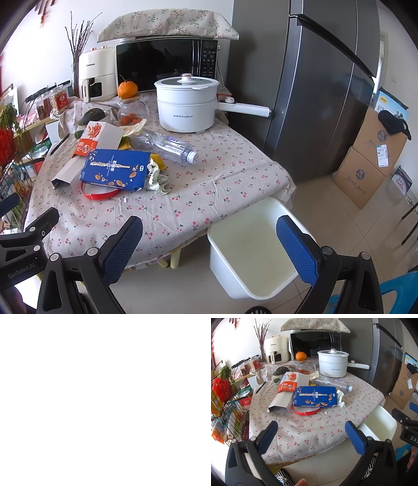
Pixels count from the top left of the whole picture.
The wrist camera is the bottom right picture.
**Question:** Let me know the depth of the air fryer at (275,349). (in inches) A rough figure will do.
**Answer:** approximately 22 inches

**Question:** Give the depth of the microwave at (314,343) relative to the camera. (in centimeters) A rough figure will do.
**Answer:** approximately 55 centimeters

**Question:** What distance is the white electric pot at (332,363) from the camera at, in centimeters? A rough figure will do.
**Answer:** approximately 46 centimeters

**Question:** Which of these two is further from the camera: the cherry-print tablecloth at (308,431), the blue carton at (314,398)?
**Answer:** the blue carton

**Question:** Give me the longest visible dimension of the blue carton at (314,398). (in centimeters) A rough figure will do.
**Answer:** approximately 18 centimeters

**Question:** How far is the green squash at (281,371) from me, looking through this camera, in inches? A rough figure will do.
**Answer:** approximately 20 inches

